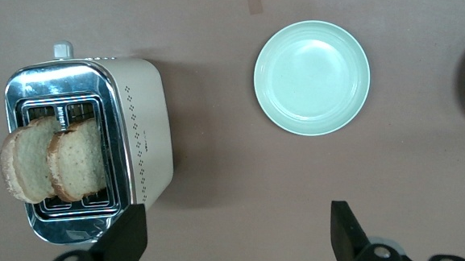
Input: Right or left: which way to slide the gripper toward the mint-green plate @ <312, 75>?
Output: right
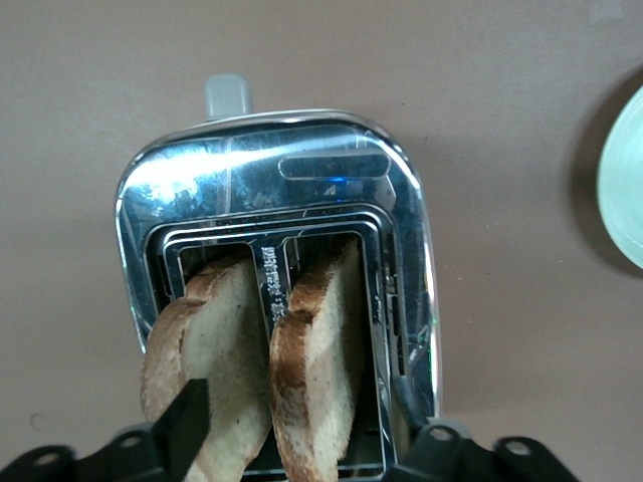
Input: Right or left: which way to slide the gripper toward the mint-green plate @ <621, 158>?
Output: right
